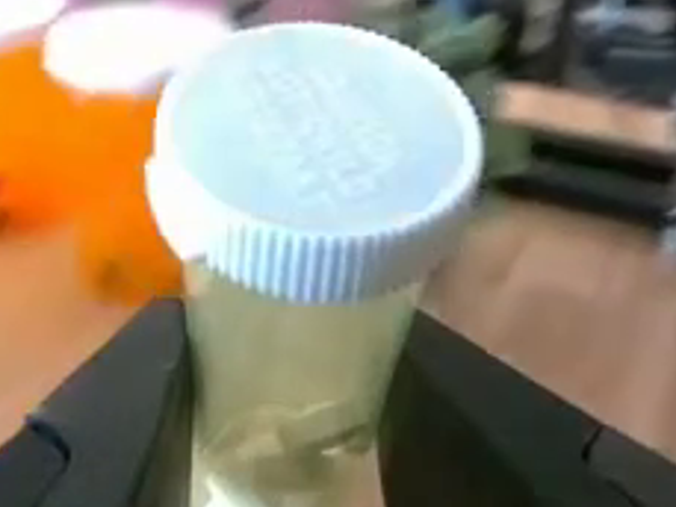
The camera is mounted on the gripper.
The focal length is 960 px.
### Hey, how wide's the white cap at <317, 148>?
2.4 cm

